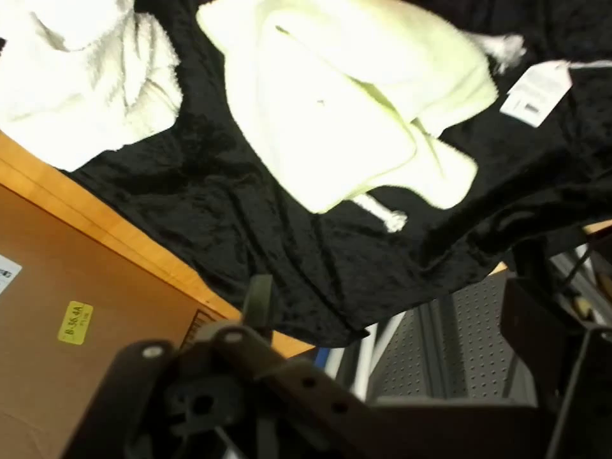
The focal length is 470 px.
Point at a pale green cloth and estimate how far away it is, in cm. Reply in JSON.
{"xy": [326, 108], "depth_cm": 32.6}
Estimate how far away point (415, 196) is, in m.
0.433
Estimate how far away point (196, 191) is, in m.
0.490
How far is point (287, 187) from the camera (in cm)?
40.5
